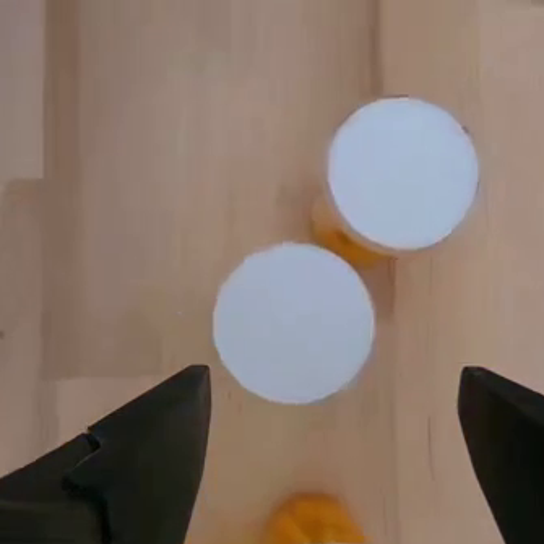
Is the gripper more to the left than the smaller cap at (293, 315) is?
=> no
